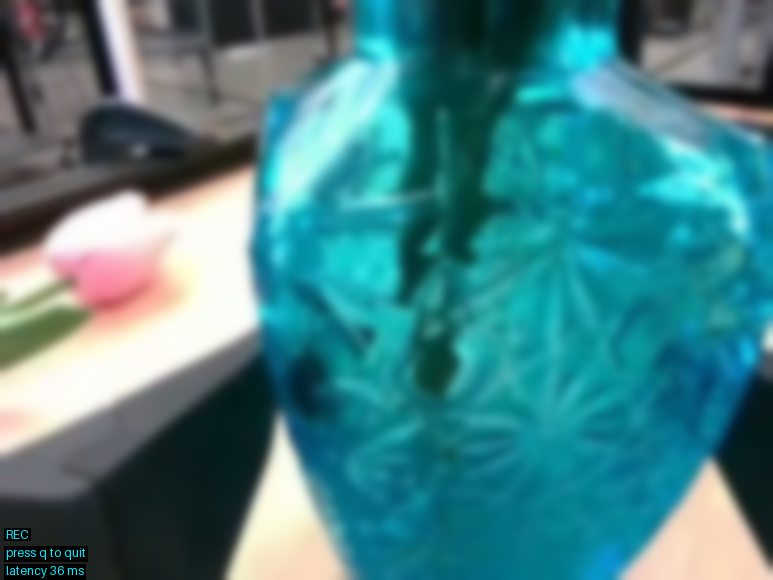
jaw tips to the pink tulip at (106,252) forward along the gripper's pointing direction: 10 cm
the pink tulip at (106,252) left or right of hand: left
